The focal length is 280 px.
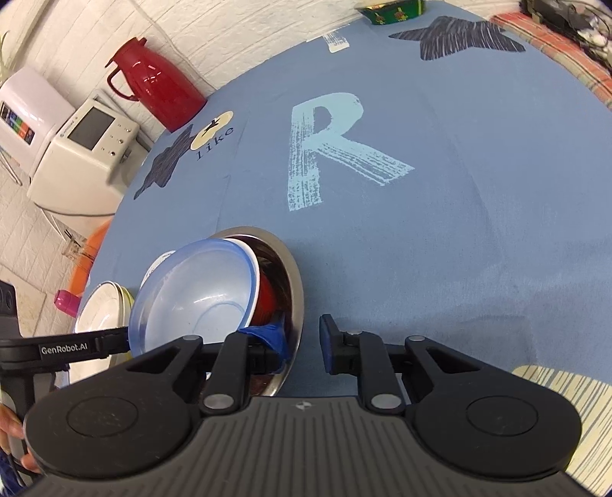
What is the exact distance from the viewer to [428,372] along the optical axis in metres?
0.064

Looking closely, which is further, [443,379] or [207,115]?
[207,115]

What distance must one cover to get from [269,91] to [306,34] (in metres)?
0.277

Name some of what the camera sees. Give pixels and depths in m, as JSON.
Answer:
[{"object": "red bowl", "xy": [268, 302], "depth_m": 0.137}, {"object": "translucent blue plastic bowl", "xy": [199, 298], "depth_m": 0.179}]

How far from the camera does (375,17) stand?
1.358 feet

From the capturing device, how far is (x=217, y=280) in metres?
0.169

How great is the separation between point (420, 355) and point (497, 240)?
0.123 meters

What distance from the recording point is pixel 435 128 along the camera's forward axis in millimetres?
221

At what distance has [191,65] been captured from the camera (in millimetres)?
617

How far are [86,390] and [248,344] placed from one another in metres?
0.053

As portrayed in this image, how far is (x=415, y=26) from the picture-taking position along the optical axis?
36.0 cm

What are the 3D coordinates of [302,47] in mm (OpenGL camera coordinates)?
(-4, 463, -539)

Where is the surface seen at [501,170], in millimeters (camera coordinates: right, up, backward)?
(146, 58, -169)

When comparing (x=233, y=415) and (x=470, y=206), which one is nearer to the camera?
(x=233, y=415)

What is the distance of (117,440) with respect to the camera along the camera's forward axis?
0.037 metres

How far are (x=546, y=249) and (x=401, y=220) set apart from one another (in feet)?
0.346

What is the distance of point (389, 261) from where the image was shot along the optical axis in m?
0.185

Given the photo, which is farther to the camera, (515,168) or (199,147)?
(199,147)
